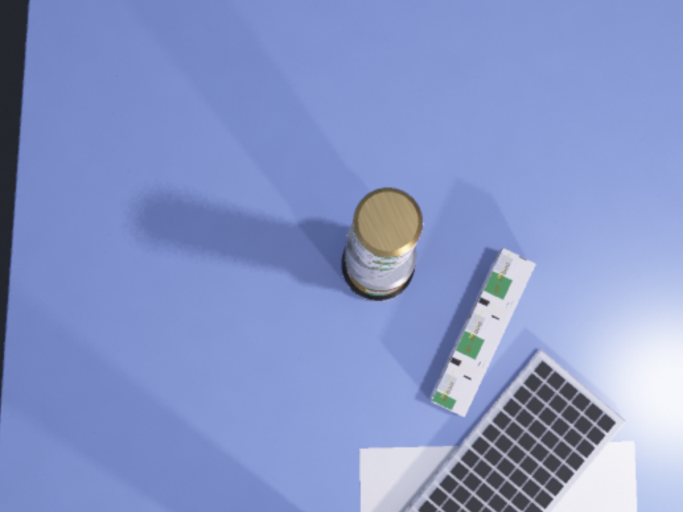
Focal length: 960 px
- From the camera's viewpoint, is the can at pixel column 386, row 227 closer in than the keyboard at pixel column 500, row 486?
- yes
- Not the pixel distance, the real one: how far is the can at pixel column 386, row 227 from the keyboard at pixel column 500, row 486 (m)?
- 0.492 meters
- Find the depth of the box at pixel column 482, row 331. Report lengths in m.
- 1.086 meters
